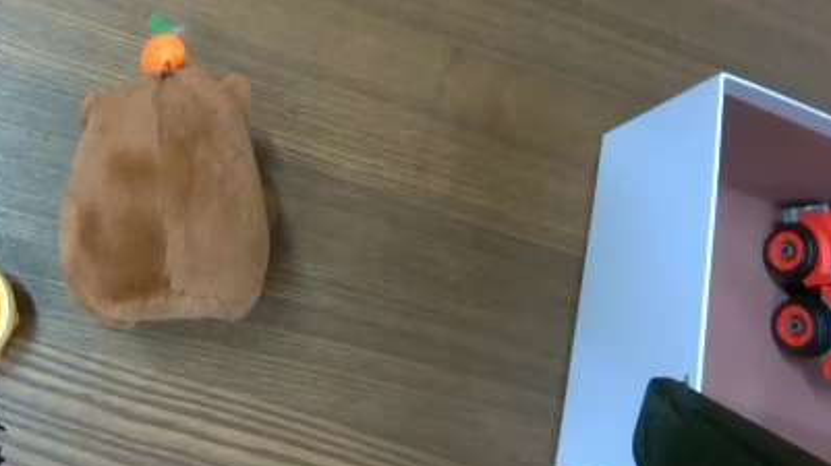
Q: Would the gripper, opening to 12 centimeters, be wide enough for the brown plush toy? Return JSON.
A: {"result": true}
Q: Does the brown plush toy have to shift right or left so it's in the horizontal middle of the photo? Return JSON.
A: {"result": "right"}
